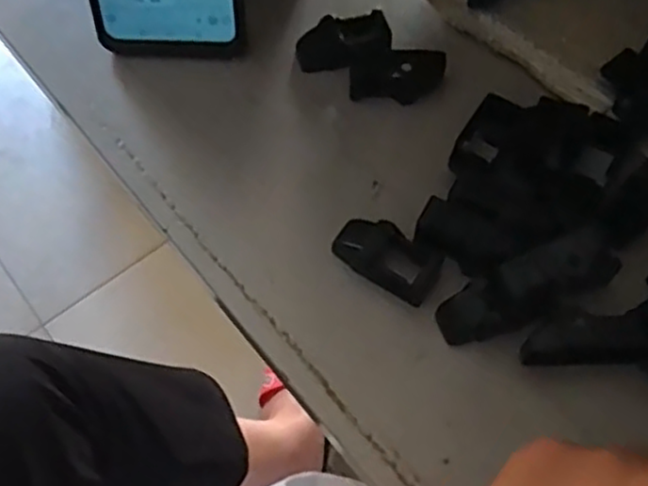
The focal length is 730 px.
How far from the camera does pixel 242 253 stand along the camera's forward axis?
34.1 cm

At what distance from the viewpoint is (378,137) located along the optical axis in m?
0.37

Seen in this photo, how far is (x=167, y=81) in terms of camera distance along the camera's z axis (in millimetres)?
392

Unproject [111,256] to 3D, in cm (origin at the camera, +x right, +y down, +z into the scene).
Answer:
(-28.3, 1.8, 96.6)

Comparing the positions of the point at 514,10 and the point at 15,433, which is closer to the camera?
the point at 514,10

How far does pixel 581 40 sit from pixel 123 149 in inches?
9.83

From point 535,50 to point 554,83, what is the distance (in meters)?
0.02

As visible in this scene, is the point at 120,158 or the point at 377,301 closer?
the point at 377,301

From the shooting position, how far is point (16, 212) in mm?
1022

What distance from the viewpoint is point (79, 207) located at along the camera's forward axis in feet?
3.35

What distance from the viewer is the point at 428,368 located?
0.32 metres

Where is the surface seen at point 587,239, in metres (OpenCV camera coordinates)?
(0.107, -0.001, 0.298)

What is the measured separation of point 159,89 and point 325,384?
0.18 meters

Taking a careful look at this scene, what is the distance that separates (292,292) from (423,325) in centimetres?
6.1

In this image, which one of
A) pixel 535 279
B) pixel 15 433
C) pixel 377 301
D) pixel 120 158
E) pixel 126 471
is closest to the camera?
pixel 535 279

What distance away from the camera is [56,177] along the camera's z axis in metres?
1.06

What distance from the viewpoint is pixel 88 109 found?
377 mm

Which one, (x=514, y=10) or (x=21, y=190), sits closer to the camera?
(x=514, y=10)

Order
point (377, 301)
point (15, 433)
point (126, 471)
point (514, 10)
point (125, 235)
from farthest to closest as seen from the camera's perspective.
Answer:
point (125, 235)
point (126, 471)
point (15, 433)
point (514, 10)
point (377, 301)

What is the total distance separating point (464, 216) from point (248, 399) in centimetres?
56.1

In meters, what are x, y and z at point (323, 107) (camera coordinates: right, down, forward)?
(0.000, -0.071, 0.381)

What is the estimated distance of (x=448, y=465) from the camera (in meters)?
0.30

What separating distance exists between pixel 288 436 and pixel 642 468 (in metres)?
0.54
